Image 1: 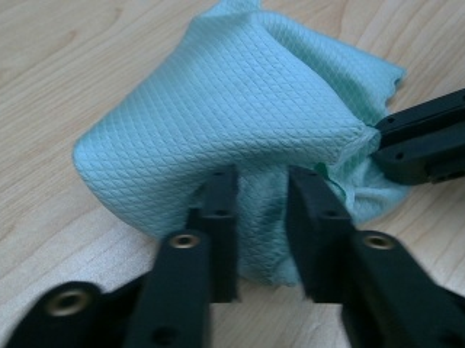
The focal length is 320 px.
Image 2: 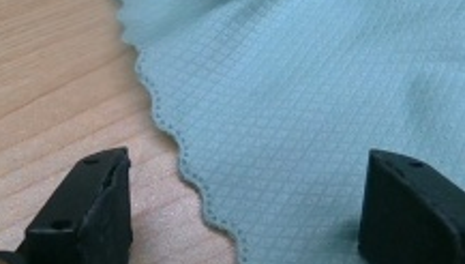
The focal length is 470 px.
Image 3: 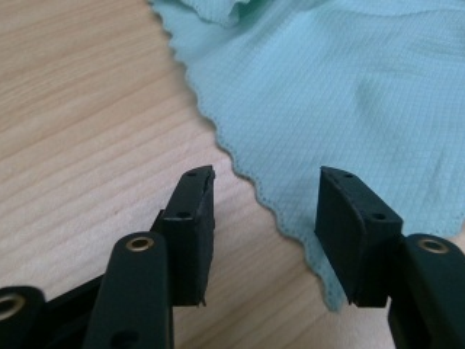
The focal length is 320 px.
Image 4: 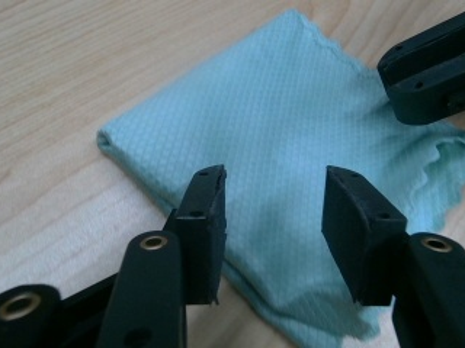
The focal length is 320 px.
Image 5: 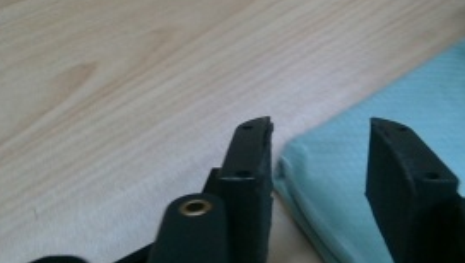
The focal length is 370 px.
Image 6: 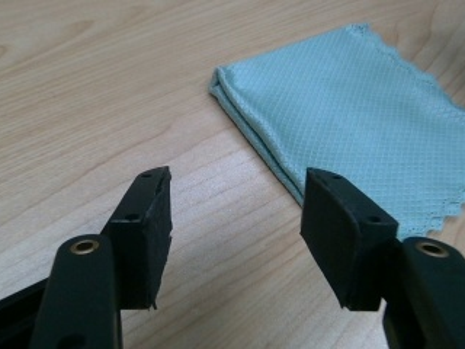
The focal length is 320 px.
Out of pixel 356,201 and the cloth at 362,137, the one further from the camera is the cloth at 362,137.
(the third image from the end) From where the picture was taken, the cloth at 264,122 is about 14.3cm away.
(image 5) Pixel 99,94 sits 15.6cm from the camera.
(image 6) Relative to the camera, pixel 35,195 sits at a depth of 12.4cm.
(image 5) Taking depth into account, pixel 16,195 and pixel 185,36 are 8.9cm apart.
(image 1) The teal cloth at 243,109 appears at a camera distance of 8.7cm.
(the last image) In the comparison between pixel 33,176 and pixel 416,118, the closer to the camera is pixel 33,176.
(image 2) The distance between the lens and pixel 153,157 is 11.0cm.
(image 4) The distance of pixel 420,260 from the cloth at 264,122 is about 9.5cm.
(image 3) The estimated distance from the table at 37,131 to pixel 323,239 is 11.5cm.
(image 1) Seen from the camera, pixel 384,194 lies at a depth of 11.3cm.
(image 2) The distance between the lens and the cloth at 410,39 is 13.4cm.
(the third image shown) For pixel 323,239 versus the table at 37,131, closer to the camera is pixel 323,239.
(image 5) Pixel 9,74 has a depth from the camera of 16.2cm.
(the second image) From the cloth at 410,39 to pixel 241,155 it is 6.4cm.
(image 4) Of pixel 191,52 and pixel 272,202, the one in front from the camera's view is pixel 272,202.
